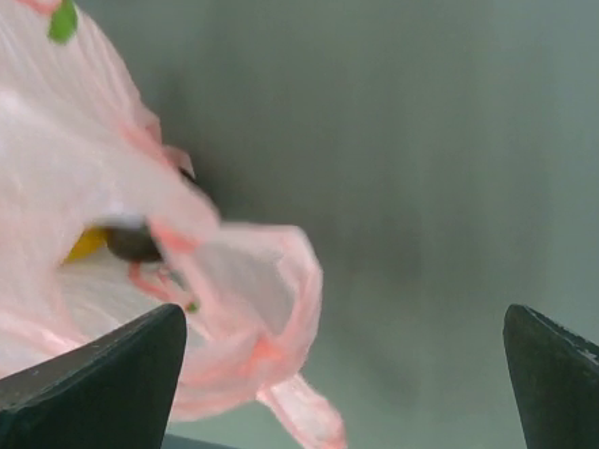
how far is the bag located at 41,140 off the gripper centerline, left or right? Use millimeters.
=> 116 left
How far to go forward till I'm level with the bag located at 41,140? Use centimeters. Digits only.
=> 7.8
